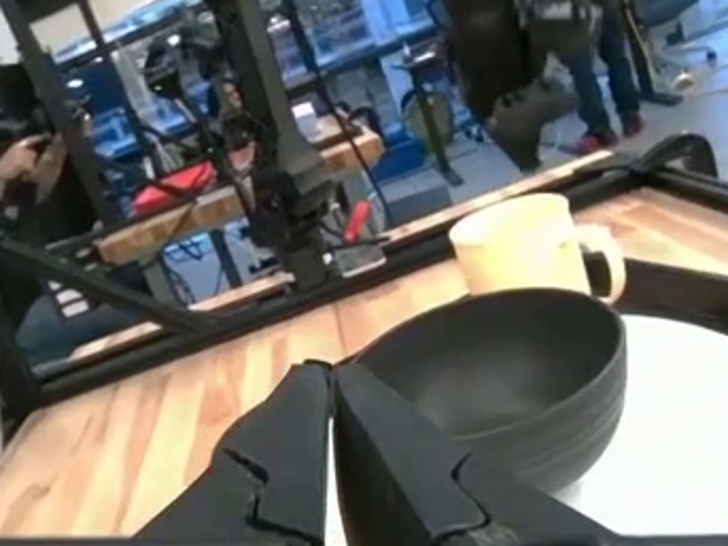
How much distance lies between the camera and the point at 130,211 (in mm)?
1927

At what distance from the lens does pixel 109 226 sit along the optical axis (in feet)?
5.990

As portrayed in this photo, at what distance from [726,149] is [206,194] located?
243.0cm

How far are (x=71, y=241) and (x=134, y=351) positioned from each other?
3.840 ft

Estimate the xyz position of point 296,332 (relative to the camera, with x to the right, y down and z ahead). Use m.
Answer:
(-0.072, 0.061, 0.710)

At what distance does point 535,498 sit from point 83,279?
73.0 cm

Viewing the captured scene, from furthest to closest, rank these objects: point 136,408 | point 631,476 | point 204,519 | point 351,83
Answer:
point 351,83
point 136,408
point 631,476
point 204,519

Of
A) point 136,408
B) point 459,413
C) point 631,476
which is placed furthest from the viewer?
point 136,408

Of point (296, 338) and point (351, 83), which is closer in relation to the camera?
point (296, 338)

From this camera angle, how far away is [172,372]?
2.375 ft

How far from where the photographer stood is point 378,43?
4585 mm

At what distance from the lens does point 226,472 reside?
0.227 feet

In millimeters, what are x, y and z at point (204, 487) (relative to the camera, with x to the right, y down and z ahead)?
(-16, 21, 66)

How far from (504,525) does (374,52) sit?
474.4 cm

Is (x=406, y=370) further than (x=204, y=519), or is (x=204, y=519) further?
(x=406, y=370)

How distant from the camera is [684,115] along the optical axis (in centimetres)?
384.1

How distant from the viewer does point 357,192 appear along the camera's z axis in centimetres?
182.3

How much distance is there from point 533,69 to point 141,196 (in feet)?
5.490

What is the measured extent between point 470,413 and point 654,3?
4.944 metres

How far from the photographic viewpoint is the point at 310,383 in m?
0.096

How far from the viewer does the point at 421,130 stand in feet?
14.919

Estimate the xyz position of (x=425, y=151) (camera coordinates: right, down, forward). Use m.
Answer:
(0.374, -0.769, 4.490)

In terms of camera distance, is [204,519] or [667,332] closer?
[204,519]
